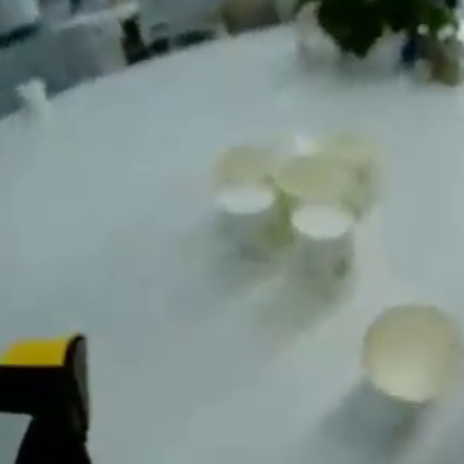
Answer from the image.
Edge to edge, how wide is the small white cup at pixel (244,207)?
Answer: Approx. 5.1 centimeters.
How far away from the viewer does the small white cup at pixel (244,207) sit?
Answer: Approx. 32.5 centimeters.
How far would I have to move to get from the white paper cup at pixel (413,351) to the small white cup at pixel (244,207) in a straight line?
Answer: Approx. 18.8 centimeters.
